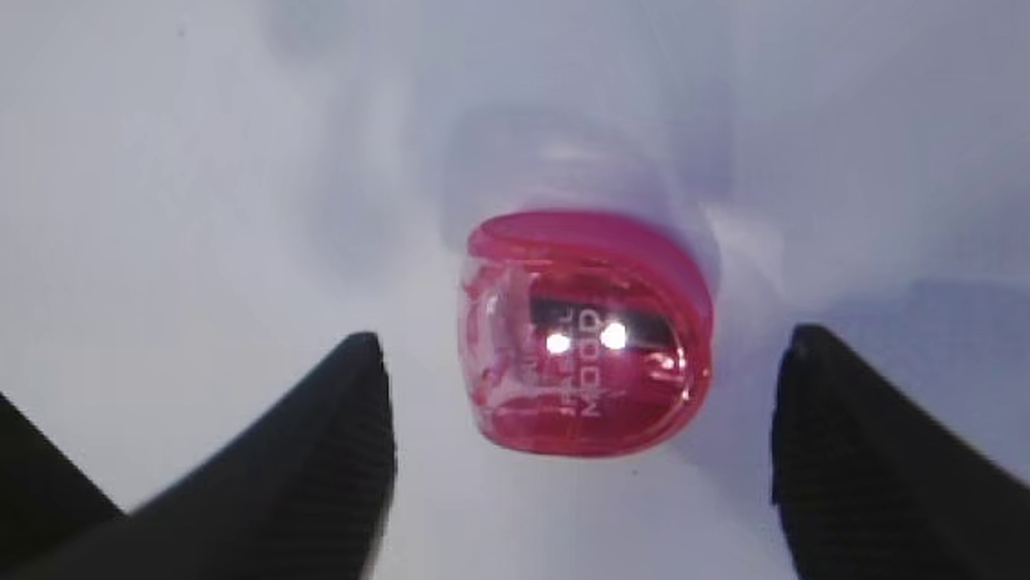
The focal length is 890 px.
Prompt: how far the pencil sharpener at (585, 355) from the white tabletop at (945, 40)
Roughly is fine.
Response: about 7 centimetres

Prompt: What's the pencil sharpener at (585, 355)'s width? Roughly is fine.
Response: about 4 centimetres

